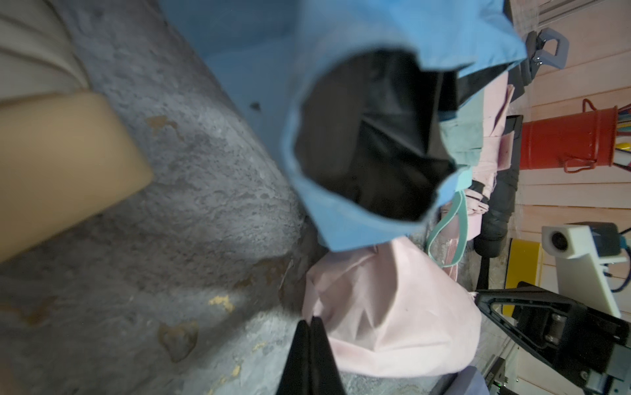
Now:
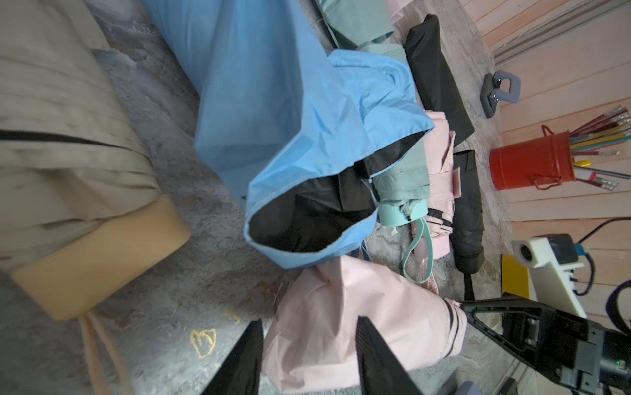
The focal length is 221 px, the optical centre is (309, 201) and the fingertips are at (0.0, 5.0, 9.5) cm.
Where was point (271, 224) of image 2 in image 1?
[329, 152]
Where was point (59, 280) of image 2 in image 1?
out of view
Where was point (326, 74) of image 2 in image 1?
out of view
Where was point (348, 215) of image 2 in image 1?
[423, 167]
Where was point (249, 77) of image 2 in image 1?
out of view
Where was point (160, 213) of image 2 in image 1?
[80, 115]
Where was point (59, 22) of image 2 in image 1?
out of view
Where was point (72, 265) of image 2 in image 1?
out of view
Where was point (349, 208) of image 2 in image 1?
[434, 153]
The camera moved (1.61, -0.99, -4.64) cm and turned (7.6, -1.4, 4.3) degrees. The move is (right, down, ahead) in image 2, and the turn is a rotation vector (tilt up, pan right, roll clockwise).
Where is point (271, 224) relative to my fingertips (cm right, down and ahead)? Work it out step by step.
Match in image 1: (329, 152)
Lens distortion: small
Without the rotation = (329, 152) rotated by (-7.6, 1.4, -4.3) degrees = (331, 180)
Shift in x = 331 - 271 = 60 px
Pixels from centre = 331 - 309 = 22 px
Depth = (focal length × move right - pixels from centre × move ahead) / shift = (221 × 1.61 - 22 × (-4.64)) / 60 = (355.81 - (-102.08)) / 60 = 457.89 / 60 = 7.6 cm
Right of the camera = (x - centre x) × depth / focal length = (271 - 309) × 7.6 / 221 = -1.3 cm
Down from the camera = (y - centre y) × depth / focal length = (224 - 201) × 7.6 / 221 = 0.8 cm
From the fingertips = (right, down, depth) - fingertips = (-1.3, 0.8, 7.6) - (0.0, 5.0, 9.5) = (-1.3, -4.2, -1.9) cm
Between the fingers? no
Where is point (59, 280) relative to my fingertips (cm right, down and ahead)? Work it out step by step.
Match in image 1: out of view, so can't triangulate
Depth by eye ≈ 7.6 cm
Right of the camera ≈ -8.6 cm
Down from the camera ≈ 2.5 cm
From the fingertips = (right, down, depth) - fingertips = (-8.6, 2.5, 7.6) - (0.0, 5.0, 9.5) = (-8.6, -2.5, -1.9) cm
Between the fingers? no
